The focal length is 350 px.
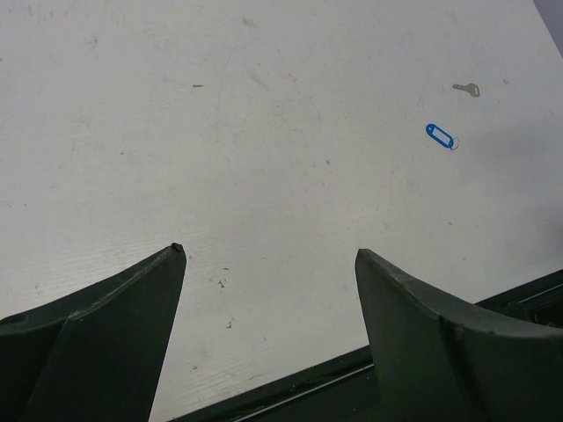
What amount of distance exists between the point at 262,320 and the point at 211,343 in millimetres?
56

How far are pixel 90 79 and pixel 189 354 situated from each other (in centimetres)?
31.5

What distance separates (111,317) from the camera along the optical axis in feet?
0.29

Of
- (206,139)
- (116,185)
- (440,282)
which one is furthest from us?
(440,282)

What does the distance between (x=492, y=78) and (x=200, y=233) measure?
55.1 cm

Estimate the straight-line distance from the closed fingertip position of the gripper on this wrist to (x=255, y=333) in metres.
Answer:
0.23

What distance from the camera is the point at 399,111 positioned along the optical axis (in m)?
0.50

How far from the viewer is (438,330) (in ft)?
0.23

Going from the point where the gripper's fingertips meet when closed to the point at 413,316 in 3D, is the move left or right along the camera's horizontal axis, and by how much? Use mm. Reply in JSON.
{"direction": "right", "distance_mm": 38}

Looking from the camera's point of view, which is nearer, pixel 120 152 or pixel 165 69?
pixel 120 152

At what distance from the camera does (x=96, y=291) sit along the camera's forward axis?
95 millimetres

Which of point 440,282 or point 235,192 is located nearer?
point 235,192

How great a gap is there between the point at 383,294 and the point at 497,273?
1.468 feet

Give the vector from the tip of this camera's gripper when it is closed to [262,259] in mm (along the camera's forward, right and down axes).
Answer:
(230, -14, 32)

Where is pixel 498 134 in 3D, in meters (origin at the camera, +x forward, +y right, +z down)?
(0.544, 0.348, -0.129)

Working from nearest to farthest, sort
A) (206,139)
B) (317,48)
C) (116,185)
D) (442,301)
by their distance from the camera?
1. (442,301)
2. (116,185)
3. (206,139)
4. (317,48)

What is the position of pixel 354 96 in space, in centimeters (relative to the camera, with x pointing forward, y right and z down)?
(48.0, 10.5, -16.5)

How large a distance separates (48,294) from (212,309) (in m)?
0.15

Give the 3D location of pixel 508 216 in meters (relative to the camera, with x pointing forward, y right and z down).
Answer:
(0.501, 0.334, 0.003)

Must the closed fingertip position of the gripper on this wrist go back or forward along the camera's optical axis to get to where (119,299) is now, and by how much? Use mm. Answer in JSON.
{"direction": "back", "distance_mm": 57}

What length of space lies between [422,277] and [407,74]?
307mm

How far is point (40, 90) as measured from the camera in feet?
1.19

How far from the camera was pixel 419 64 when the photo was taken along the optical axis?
0.54m

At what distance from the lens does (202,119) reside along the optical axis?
1.329ft

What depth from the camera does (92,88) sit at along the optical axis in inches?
14.90

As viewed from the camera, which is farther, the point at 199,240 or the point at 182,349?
the point at 199,240

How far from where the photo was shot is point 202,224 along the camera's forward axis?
0.37 meters
